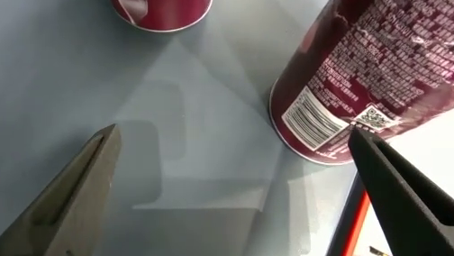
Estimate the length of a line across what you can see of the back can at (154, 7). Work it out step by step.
Physical span ≈ 5.5 cm
Opposite edges: (113, 7), (210, 7)
Span in pixels = 210 − 113 = 97 px
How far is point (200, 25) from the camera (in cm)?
17.7
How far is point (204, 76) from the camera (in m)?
0.17
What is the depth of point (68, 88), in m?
0.15
